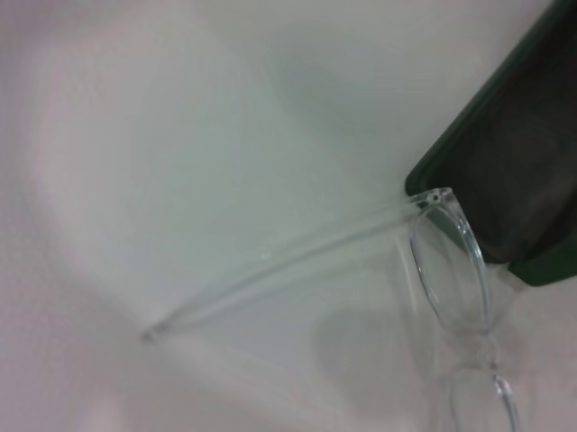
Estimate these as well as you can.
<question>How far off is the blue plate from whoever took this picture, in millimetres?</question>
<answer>This photo doesn't show any blue plate.</answer>
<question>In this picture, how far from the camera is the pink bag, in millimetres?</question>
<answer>I can't tell, because I don't see any pink bag.</answer>
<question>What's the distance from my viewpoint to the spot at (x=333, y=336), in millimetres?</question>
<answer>About 276 millimetres.</answer>
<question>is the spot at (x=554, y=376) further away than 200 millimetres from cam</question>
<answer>Yes.</answer>
